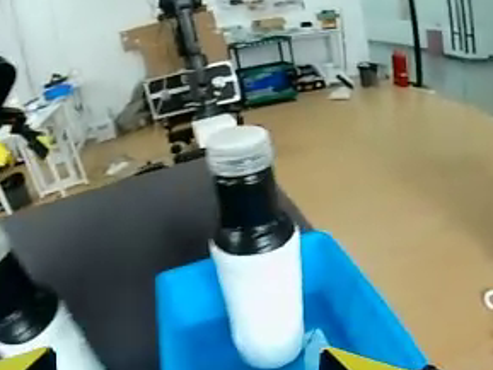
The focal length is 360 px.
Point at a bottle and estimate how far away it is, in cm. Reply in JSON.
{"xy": [255, 242], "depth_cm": 23.2}
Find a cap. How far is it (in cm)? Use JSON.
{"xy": [236, 152], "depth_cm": 21.0}
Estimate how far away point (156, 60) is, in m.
3.61
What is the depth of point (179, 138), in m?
2.94
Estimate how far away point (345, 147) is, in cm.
245.6
